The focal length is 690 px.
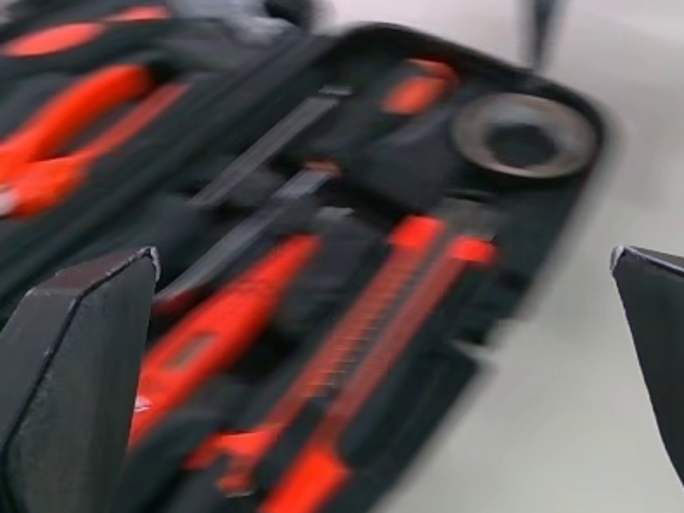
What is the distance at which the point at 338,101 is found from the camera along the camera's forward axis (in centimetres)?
28.8

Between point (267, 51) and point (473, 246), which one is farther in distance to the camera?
point (267, 51)

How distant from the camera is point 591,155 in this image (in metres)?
0.264

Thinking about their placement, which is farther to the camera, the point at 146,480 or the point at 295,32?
the point at 295,32

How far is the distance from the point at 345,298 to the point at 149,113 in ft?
0.385

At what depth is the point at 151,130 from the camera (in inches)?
10.21

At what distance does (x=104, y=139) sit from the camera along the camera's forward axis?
258mm

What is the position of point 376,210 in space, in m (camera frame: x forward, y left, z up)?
(0.249, -0.012, 0.017)

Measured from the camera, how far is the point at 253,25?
12.68 inches

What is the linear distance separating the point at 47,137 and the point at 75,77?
0.147 feet

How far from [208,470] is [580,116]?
200 millimetres

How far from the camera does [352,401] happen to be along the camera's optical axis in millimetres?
195

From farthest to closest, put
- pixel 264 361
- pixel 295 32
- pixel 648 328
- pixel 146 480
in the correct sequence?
pixel 295 32, pixel 264 361, pixel 146 480, pixel 648 328

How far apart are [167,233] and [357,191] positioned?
0.071 m

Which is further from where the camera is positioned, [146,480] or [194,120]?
[194,120]

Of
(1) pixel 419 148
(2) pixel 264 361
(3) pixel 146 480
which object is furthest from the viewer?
(1) pixel 419 148

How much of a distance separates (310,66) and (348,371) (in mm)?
148

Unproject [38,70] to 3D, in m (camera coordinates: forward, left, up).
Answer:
(0.284, 0.130, 0.080)

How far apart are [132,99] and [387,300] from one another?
143mm

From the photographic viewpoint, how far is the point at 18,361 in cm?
6.6

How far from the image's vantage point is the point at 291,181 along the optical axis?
25.2 centimetres

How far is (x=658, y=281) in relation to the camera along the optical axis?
9.2 centimetres

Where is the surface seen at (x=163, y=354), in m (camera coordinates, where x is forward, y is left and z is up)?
(0.202, 0.053, -0.029)
